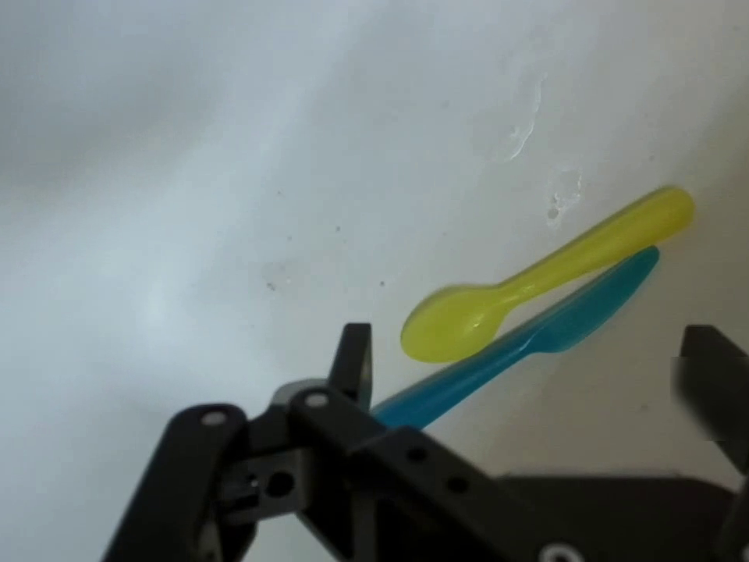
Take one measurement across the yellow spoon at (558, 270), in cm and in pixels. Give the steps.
Physical size ≈ 16.0 cm
Endpoints: (403, 348), (693, 204)
Size in pixels = √((693 - 403)² + (348 - 204)²) = 324 px
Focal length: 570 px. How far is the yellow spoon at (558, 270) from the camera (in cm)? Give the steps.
Distance = focal length · physical size / size in pixels = 570 · 16.0 / 324 = 28.1 cm
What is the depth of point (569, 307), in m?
0.29
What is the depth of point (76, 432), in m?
0.28
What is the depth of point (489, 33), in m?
0.24
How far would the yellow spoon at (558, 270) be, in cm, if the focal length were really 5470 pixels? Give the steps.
Distance = focal length · physical size / size in pixels = 5470 · 16.0 / 324 = 270.1 cm
